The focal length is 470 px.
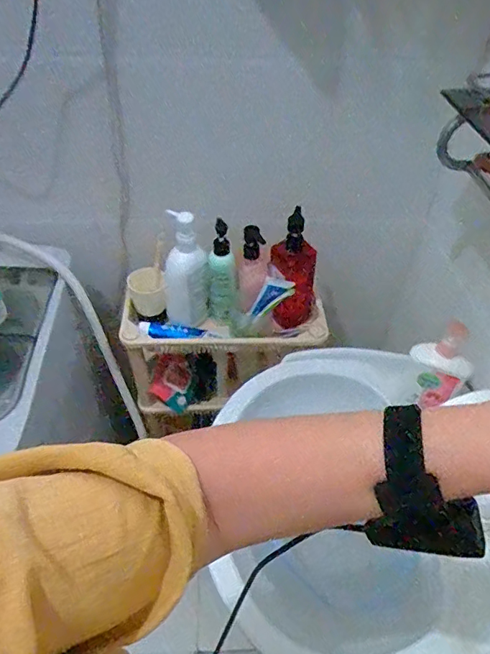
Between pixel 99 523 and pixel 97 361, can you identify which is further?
pixel 97 361

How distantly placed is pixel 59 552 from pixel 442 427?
209 millimetres

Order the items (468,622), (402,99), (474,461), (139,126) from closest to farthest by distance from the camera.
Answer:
1. (474,461)
2. (468,622)
3. (139,126)
4. (402,99)

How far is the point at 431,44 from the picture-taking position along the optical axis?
0.75 m

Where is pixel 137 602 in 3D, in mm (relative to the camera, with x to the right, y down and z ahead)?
(-56, 143, 244)

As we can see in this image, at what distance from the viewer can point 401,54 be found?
0.77 metres

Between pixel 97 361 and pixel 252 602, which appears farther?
pixel 97 361

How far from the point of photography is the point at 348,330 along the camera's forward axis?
3.954ft

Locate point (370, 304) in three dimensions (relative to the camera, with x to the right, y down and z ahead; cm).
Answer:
(30.7, -5.5, 114.9)

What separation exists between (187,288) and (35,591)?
0.74 m

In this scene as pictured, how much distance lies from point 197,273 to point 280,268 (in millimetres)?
158

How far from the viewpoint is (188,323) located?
96.8 cm

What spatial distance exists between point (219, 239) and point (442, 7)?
0.49m

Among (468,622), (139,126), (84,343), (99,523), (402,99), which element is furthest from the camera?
(84,343)

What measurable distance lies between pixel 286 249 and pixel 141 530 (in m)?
0.67

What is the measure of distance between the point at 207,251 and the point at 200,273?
0.158 ft

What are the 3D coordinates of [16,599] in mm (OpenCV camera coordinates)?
(-90, 107, 185)

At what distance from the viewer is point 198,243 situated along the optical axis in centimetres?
84.5

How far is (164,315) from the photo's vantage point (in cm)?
96.0

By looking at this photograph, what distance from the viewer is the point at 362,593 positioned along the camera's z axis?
624mm

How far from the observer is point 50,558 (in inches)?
7.92

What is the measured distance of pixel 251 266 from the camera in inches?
34.40

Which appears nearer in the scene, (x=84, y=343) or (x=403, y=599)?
(x=403, y=599)
